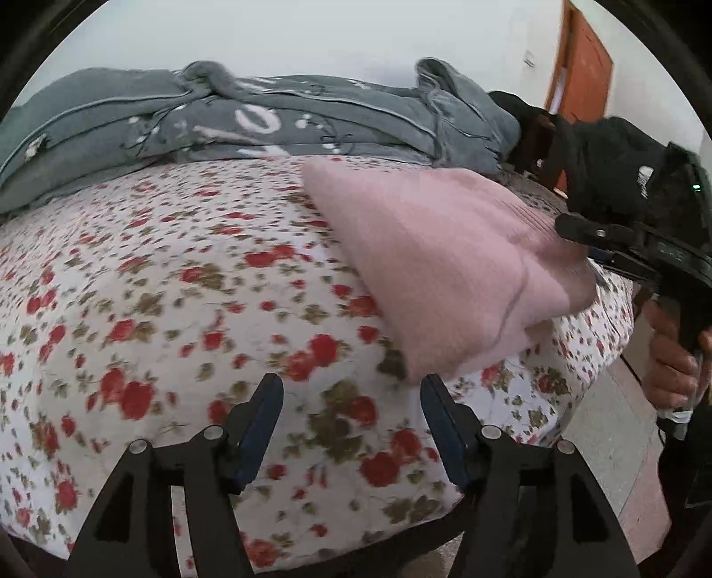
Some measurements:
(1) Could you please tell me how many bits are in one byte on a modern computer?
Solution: Eight bits
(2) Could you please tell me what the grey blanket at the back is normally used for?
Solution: It is normally used to keep someone warm in bed.
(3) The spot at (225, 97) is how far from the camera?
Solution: 39 centimeters
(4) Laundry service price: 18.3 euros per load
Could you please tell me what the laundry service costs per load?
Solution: The laundry service costs 18.3 euros per load.
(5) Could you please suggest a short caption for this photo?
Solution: Pink garment on a floral bedsheet
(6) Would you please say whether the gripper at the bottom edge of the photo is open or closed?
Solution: The gripper is open, with its two fingers spread apart.
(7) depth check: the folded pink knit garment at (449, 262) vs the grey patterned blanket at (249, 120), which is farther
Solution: the grey patterned blanket
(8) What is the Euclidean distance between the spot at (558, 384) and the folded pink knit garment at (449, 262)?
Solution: 18 centimeters
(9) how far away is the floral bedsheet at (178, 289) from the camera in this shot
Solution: 16 centimeters
